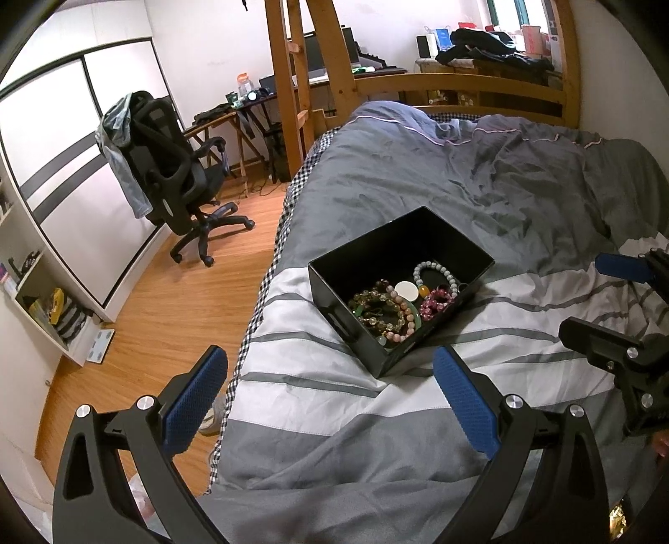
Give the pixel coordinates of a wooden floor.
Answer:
(176, 301)

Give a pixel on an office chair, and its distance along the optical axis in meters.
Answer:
[176,180], 1.055 meters

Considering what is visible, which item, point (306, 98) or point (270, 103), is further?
point (270, 103)

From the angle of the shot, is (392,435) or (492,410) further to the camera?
(392,435)

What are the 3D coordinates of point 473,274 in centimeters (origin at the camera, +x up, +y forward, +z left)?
(0.6, 28.3, -17.2)

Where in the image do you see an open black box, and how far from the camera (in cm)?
(435, 239), 31.4 cm

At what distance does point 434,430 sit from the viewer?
16.7 cm

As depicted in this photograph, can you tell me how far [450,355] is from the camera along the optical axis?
96 mm

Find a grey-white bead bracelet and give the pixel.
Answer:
(435, 270)

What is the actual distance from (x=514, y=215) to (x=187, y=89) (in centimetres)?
270.5

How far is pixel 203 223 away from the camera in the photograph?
4.804 feet

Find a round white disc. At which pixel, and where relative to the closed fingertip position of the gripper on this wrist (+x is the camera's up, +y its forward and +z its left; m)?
[407,291], offset (0.020, 0.168, -0.089)

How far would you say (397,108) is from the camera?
23.97 inches

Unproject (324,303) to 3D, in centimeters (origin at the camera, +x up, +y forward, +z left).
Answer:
(-2.4, 25.8, 0.8)

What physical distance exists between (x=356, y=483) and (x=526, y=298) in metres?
0.274

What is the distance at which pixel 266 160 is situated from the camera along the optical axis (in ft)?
6.789

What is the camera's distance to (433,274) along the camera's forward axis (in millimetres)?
318

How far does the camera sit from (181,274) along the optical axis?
1405 millimetres

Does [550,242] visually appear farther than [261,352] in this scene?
Yes

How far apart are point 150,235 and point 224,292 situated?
1144 millimetres

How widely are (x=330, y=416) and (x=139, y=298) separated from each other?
1716 millimetres

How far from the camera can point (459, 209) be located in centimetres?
36.4
